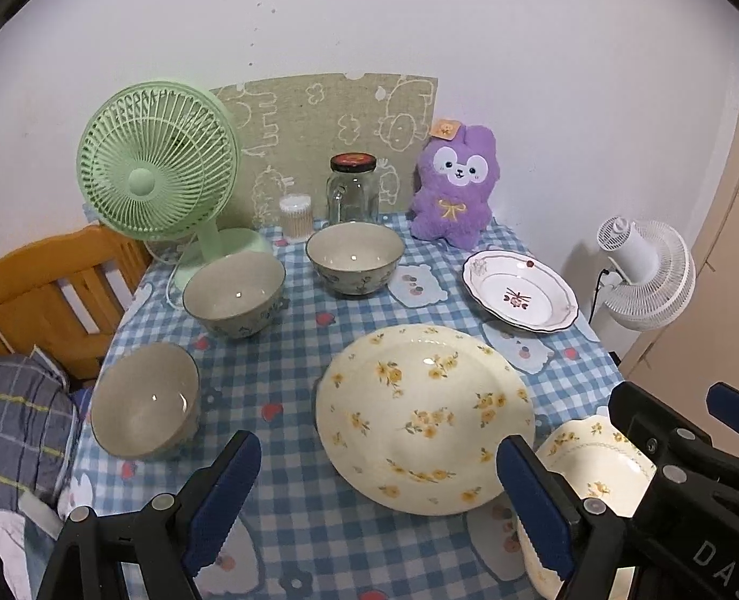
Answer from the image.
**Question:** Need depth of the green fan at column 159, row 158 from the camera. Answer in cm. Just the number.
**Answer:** 27.4

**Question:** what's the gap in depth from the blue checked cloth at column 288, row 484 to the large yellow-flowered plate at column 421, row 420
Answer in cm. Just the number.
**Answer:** 4.7

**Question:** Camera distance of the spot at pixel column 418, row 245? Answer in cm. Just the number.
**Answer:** 55.1

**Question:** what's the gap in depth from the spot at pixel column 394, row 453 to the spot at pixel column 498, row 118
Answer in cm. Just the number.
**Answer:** 25.0

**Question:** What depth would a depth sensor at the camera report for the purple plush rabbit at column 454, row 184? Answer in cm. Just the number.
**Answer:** 50.0

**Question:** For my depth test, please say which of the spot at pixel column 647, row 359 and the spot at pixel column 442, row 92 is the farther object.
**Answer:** spot at pixel column 647, row 359

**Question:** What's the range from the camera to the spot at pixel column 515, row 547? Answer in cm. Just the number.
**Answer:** 20.4

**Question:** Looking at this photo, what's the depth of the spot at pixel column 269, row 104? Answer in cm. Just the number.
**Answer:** 45.4

